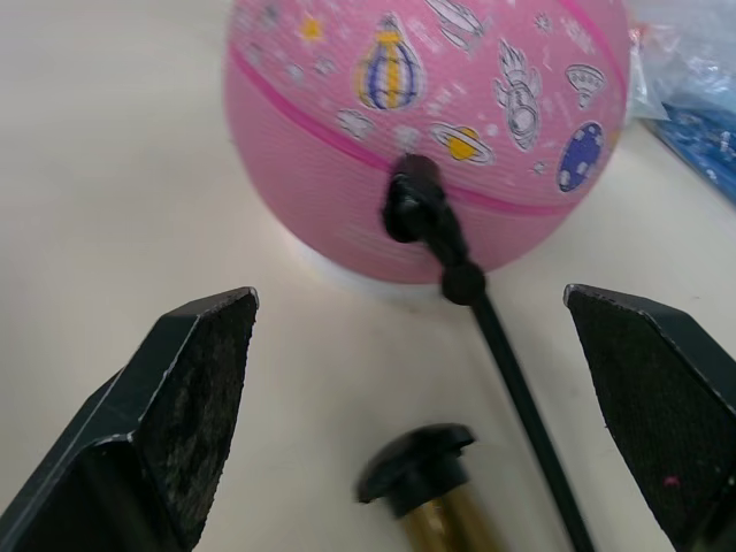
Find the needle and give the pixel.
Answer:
(405, 192)

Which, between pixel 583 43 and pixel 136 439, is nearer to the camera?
pixel 136 439

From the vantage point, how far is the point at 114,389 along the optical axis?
0.060 meters

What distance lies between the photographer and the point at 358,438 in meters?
0.196

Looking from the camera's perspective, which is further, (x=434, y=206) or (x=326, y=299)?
(x=326, y=299)

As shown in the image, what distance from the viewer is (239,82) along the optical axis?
0.526 feet

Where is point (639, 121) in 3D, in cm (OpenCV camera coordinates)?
(24.0, -13.4, 39.8)

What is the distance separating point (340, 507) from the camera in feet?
0.588

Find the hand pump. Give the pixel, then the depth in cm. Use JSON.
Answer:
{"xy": [431, 500], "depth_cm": 16.1}

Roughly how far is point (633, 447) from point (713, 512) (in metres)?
0.017

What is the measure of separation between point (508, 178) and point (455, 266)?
39mm

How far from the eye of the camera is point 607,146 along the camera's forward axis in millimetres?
170

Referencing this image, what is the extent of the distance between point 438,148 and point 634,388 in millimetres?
90

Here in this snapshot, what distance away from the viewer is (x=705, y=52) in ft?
1.338

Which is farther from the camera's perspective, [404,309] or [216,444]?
[404,309]

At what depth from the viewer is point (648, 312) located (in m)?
0.075

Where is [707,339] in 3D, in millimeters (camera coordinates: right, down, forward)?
(52, 10, 68)

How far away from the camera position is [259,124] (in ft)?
0.528

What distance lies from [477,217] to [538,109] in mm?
39
